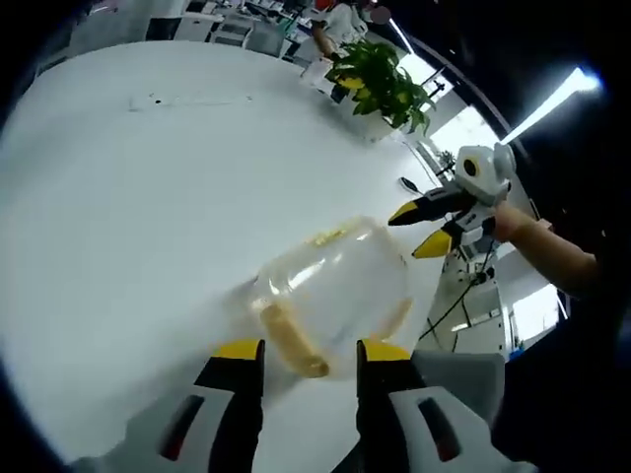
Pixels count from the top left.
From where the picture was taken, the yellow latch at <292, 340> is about 4.9 in away.
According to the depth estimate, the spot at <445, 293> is 93.4 in from the camera.
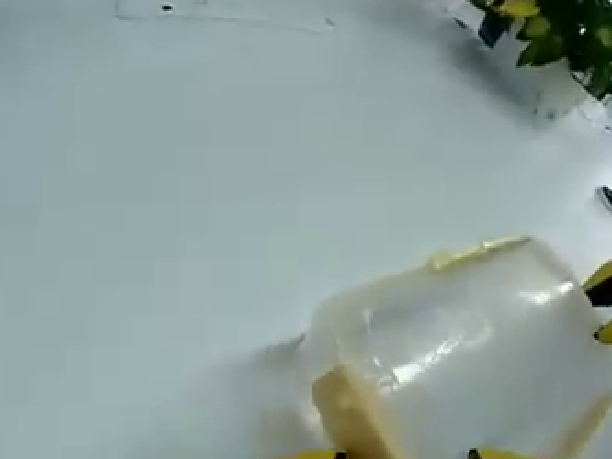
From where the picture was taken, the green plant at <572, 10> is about 17.1 in away.
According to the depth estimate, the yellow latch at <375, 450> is 4.1 in from the camera.
